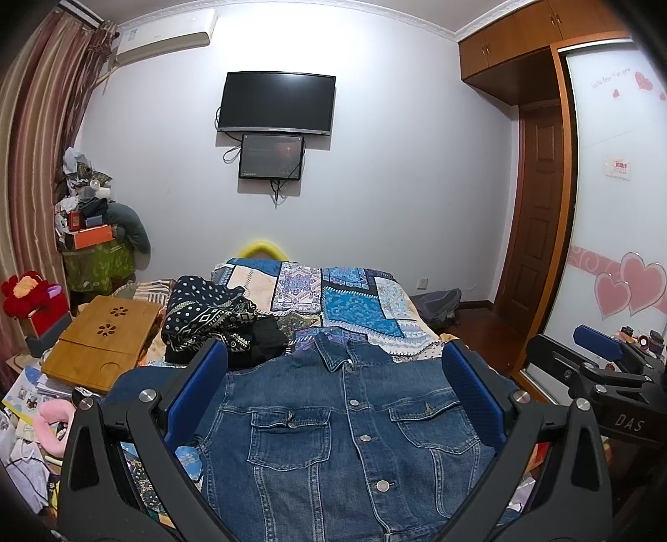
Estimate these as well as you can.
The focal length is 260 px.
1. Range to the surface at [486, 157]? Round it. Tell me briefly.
It's about 173 centimeters away.
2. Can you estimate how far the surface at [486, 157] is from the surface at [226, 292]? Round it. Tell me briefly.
It's about 217 centimeters.
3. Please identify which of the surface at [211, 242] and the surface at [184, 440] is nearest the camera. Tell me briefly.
The surface at [184, 440], by the look of it.
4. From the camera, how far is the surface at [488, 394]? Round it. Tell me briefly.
That's 7 centimeters.
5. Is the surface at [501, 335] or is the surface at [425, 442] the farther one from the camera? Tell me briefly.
The surface at [501, 335] is further.
